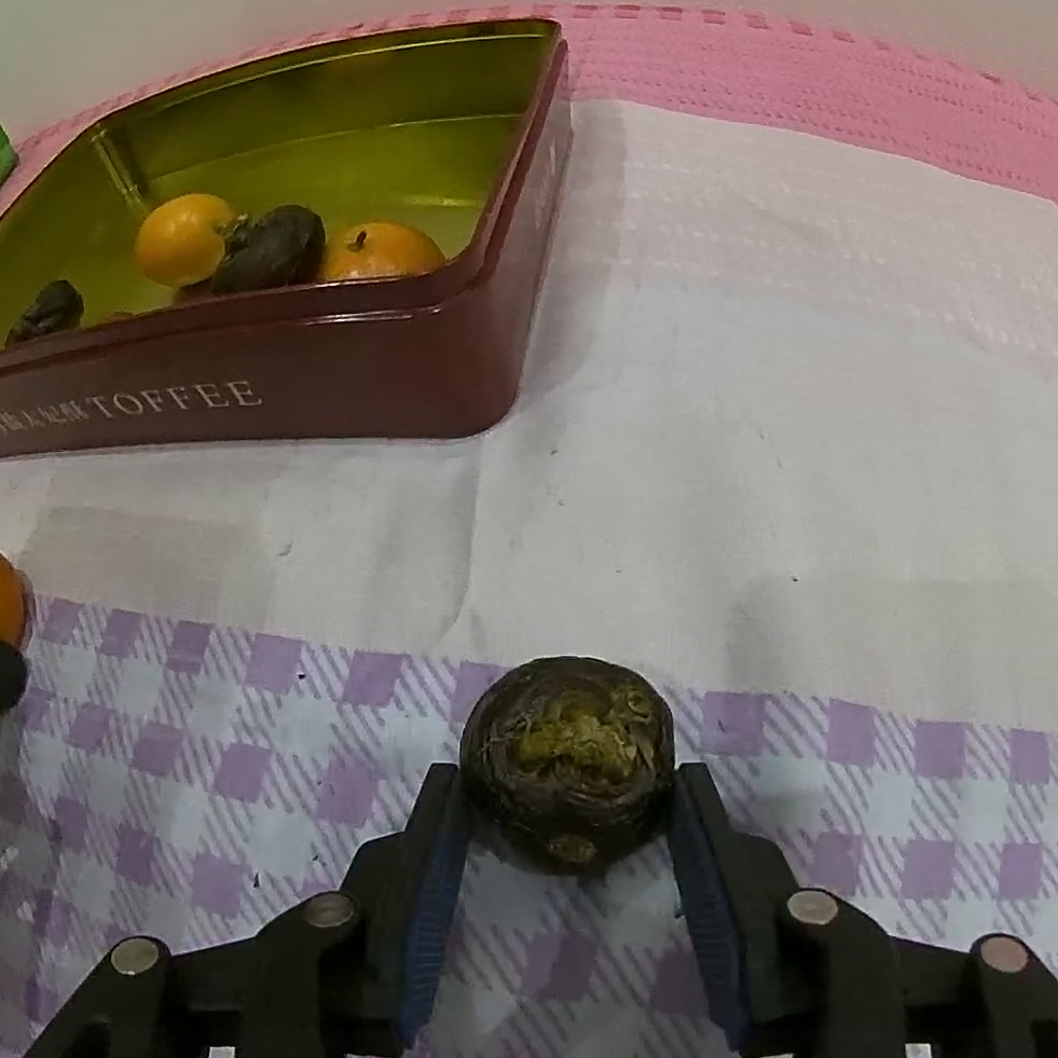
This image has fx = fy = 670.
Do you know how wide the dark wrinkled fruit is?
Approximately 3.7 centimeters.
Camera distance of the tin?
Approximately 13.7 centimeters.
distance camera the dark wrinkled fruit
Approximately 10.6 centimeters.
